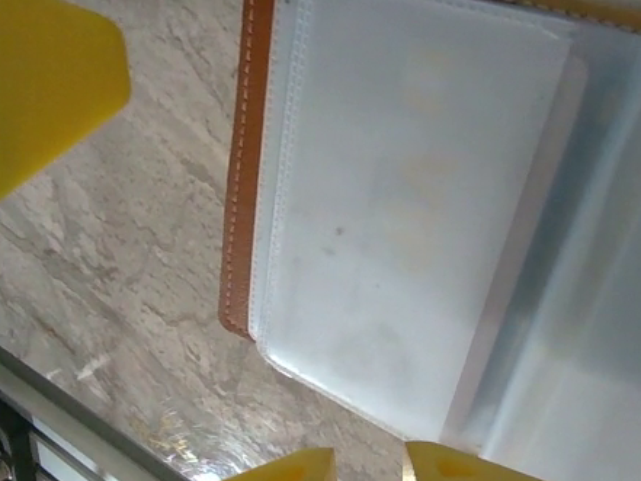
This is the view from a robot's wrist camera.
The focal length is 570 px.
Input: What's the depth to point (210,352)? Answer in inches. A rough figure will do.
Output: 7 in.
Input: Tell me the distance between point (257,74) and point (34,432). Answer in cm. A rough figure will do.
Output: 26 cm.
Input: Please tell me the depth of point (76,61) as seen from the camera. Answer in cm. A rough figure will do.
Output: 10 cm.
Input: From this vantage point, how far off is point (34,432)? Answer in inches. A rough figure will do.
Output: 12 in.
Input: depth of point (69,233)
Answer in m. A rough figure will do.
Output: 0.22 m.
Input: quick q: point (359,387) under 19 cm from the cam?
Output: Yes.
